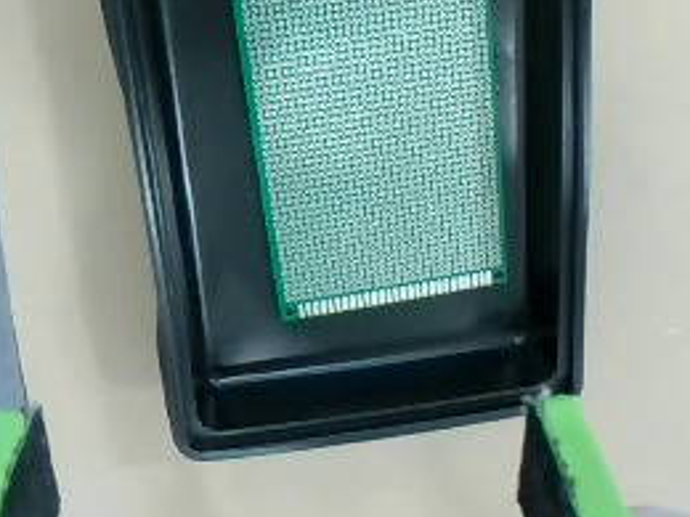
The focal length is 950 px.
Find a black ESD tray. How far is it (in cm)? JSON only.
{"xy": [253, 383], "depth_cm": 31.9}
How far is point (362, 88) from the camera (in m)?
0.295
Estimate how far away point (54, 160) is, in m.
0.296
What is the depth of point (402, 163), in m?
0.304
